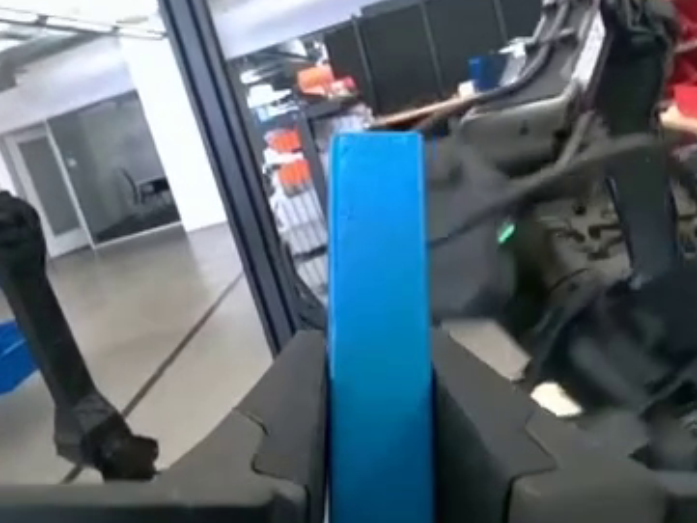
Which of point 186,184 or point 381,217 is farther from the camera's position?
point 186,184

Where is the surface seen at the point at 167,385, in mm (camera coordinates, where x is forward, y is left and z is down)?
(3174, 942, 637)

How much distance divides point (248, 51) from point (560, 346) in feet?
15.328

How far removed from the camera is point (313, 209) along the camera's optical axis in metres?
2.494

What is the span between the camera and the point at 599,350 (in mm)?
285

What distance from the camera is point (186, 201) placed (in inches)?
210.48

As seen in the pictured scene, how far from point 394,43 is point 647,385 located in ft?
13.389

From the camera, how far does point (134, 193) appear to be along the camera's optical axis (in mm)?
5238

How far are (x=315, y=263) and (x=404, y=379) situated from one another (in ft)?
8.217

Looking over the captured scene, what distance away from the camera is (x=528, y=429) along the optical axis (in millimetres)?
71

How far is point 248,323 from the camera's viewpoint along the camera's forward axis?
12.252ft

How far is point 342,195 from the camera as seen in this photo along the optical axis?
90mm

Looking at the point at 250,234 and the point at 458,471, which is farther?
the point at 250,234

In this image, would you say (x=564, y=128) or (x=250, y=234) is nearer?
(x=564, y=128)

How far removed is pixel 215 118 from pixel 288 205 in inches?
79.05

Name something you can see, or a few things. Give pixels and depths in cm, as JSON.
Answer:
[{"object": "blue bar", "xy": [375, 352], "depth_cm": 8.5}]

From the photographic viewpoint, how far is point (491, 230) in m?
0.265

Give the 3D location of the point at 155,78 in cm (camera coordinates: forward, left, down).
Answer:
(513.3, 163.9, -155.4)
